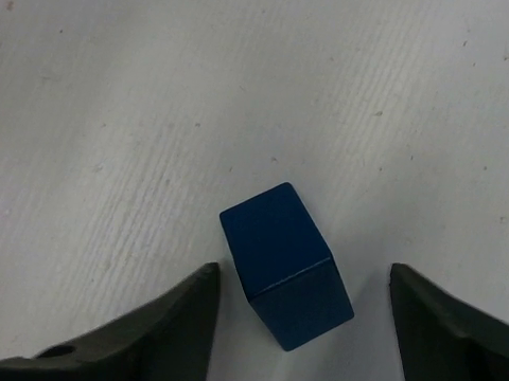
Report the longest visible dimension of the blue block. Roughly is fine.
Answer: approximately 6 centimetres
